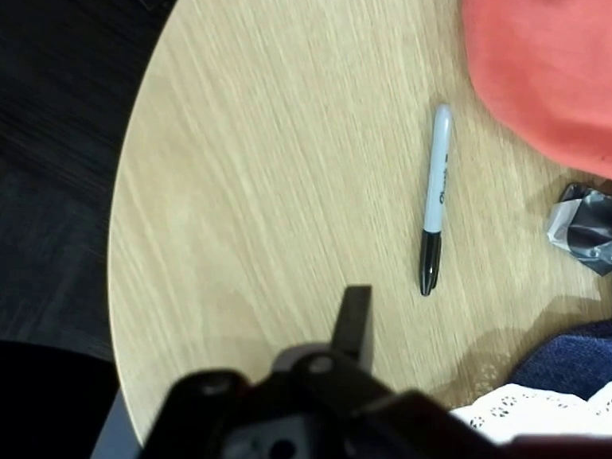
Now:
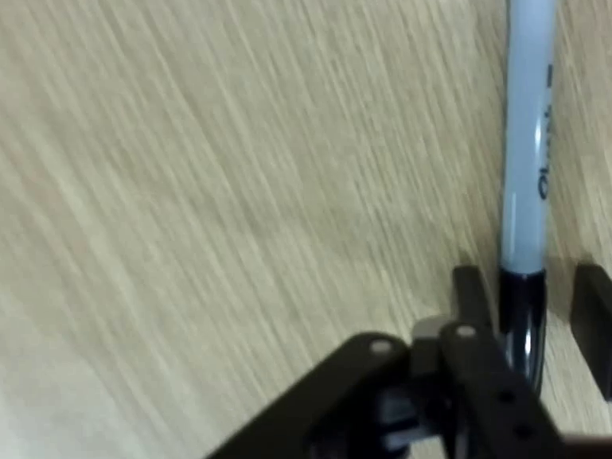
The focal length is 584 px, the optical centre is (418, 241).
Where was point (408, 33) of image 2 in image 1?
[394, 135]
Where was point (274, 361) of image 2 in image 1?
[323, 263]
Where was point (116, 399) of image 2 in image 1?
[248, 276]
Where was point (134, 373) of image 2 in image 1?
[259, 264]
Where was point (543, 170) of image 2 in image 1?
[442, 192]
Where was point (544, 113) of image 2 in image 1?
[443, 171]
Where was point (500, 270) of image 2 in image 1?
[422, 230]
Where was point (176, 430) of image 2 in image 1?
[273, 292]
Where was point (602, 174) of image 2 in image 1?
[465, 195]
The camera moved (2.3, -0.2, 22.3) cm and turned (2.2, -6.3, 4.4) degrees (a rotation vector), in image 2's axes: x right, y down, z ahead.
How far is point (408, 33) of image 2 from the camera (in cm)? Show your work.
In image 1: (394, 135)
Lens distortion: small
Corrected for the turn = (394, 135) rotated by (-2.2, 6.3, -4.4) degrees = (451, 158)
Parallax in y = 158 − 33 = 125 px
Pixels from centre = 158 − 241 = -83 px
Depth = (focal length × move down − pixels from centre × move ahead) / parallax = (584 × (-0.2) − (-83) × 22.3) / 125 = (-116.8 − (-1850.9)) / 125 = 1734.1 / 125 = 13.9 cm
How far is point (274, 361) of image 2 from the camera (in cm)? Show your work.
In image 1: (323, 263)
Lens distortion: small
Corrected for the turn = (323, 263) rotated by (-2.2, 6.3, -4.4) degrees = (391, 290)
Parallax in x = 391 − 274 = 117 px
Pixels from centre = 391 − 418 = -27 px
Depth = (focal length × move right − pixels from centre × move ahead) / parallax = (584 × 2.3 − (-27) × 22.3) / 117 = (1343.2 − (-602.1)) / 117 = 1945.3 / 117 = 16.6 cm
